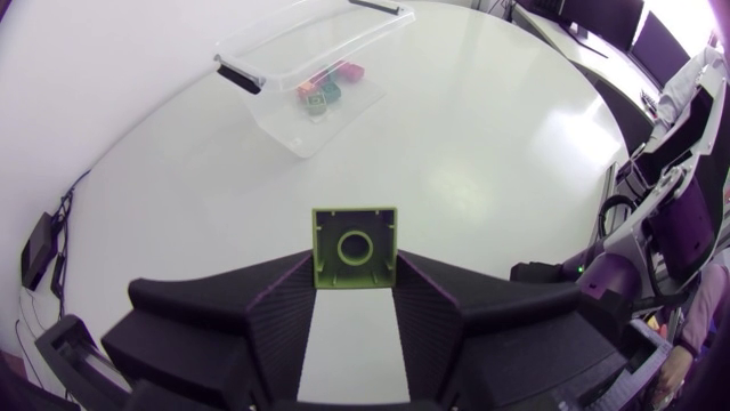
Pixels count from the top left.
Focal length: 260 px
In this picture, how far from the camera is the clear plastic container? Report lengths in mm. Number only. 247
